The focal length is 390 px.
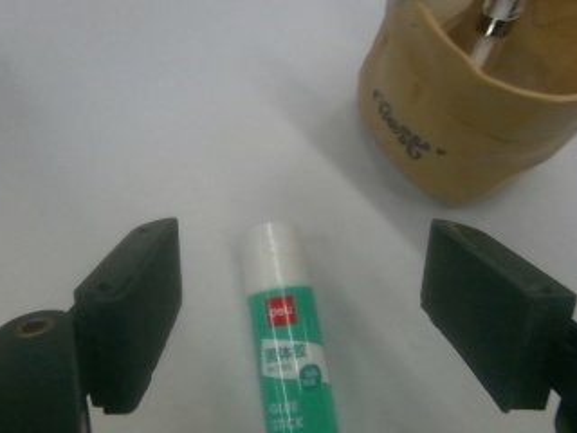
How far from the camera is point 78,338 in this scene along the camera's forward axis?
64mm

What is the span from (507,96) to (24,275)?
0.20 m

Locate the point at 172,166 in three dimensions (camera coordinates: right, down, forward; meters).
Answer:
(-0.058, -0.025, 0.192)

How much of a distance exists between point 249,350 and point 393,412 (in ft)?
0.20

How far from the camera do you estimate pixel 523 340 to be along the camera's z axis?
2.76 inches

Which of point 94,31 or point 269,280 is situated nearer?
point 269,280

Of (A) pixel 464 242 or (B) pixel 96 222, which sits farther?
(B) pixel 96 222

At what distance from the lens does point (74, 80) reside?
0.703 feet

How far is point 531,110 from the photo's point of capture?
110 millimetres

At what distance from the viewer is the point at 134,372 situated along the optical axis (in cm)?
6.8

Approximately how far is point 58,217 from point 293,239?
11.9cm

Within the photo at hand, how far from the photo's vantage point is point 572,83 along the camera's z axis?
14.2 cm

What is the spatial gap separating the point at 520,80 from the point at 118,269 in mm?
167

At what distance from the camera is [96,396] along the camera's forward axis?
0.07 meters

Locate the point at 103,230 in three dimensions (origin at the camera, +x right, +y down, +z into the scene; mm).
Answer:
(-88, 6, 181)

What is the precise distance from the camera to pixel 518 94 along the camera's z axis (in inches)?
4.21

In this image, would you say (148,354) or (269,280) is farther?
(269,280)

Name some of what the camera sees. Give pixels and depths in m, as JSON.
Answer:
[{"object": "glue stick", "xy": [287, 332], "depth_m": 0.137}]
